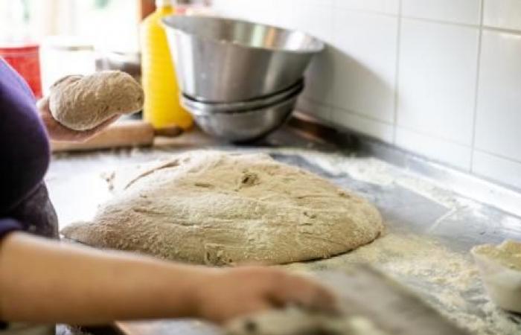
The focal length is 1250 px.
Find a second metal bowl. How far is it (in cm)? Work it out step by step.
Location: (243, 120)
Edge pixels: (199, 124), (291, 112)
Apparent size = sqrt((291 - 199)**2 + (124 - 112)**2) = 93 px
Physical size ~ 19.9 cm
Distance from the camera = focal length * physical size / apparent size = 1250 * 19.9 / 93 = 267.5 cm
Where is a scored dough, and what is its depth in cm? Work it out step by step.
Location: (231, 214)
Edge pixels: (66, 227), (379, 214)
Apparent size = sqrt((379 - 66)**2 + (227 - 214)**2) = 313 px
Physical size ~ 54.2 cm
Distance from the camera = focal length * physical size / apparent size = 1250 * 54.2 / 313 = 216.5 cm
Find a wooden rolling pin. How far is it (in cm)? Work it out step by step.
Location: (119, 136)
Edge pixels: (50, 147), (180, 129)
Apparent size = sqrt((180 - 50)**2 + (147 - 129)**2) = 131 px
Physical size ~ 28.5 cm
Distance from the camera = focal length * physical size / apparent size = 1250 * 28.5 / 131 = 271.9 cm
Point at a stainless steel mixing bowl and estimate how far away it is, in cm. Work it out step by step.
Location: (236, 57)
Edge pixels: (172, 53), (309, 62)
Apparent size = sqrt((309 - 172)**2 + (62 - 53)**2) = 137 px
Physical size ~ 28.8 cm
Distance from the camera = focal length * physical size / apparent size = 1250 * 28.8 / 137 = 262.8 cm
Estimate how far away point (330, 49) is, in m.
2.721
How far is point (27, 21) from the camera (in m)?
3.151
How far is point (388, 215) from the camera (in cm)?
231.0
